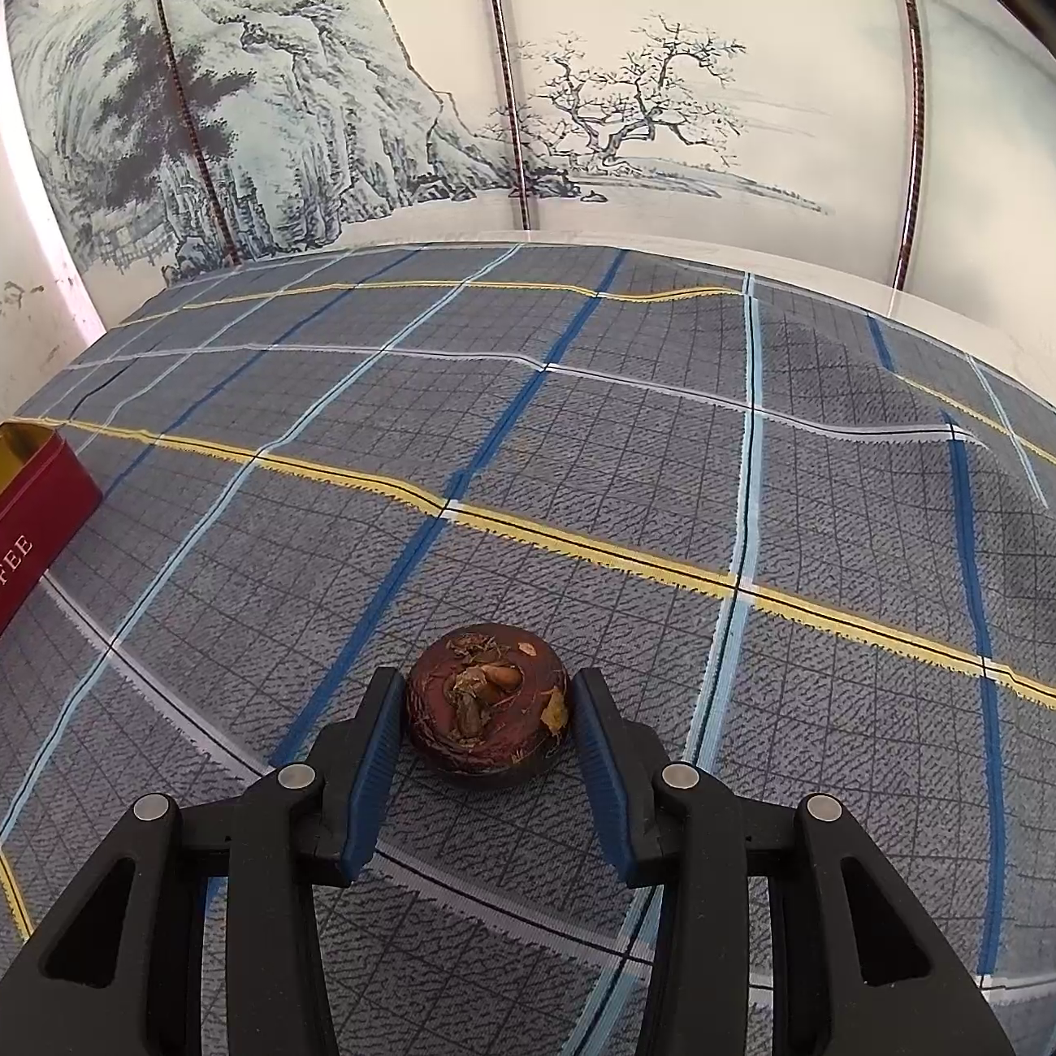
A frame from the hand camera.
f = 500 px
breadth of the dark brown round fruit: 3.8 centimeters
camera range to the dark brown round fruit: 11.0 centimeters
